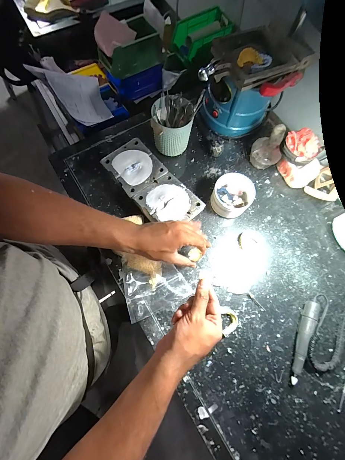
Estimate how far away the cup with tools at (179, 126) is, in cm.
53.5
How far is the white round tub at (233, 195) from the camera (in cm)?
52.2
